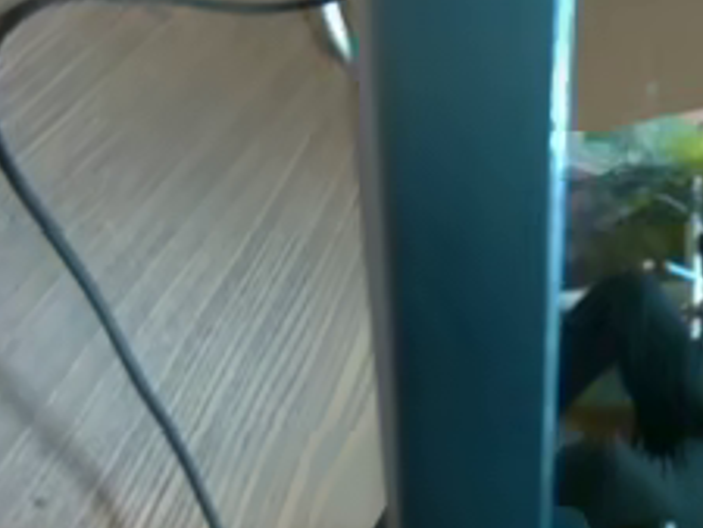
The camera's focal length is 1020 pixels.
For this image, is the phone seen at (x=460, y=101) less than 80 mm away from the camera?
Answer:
yes
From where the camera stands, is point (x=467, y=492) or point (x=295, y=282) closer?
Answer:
point (x=467, y=492)
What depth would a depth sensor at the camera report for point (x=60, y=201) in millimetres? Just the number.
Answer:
337
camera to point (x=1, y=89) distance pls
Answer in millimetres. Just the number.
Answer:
316
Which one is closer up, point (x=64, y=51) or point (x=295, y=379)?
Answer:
point (x=64, y=51)
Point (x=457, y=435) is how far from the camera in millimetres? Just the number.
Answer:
57
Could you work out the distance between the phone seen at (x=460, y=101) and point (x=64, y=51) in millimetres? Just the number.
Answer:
314
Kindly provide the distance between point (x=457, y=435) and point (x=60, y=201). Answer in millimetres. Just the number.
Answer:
297
